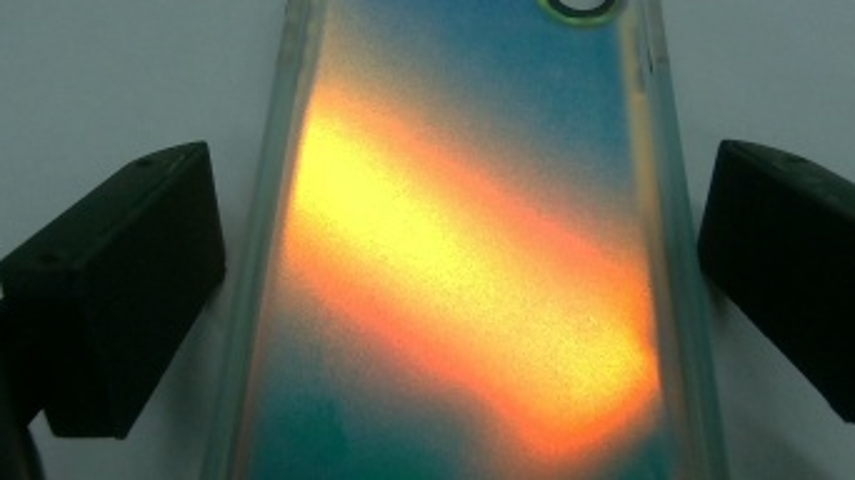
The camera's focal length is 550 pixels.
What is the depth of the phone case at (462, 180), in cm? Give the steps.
Physical size ~ 8.1 cm
Opposite edges: (258, 180), (683, 180)
Size in the image = 683 - 258 = 425 px
Depth = focal length * physical size / size in the image = 550 * 8.1 / 425 = 10.5 cm
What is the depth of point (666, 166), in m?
0.10
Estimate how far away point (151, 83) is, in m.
0.11
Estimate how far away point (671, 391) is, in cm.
8.8
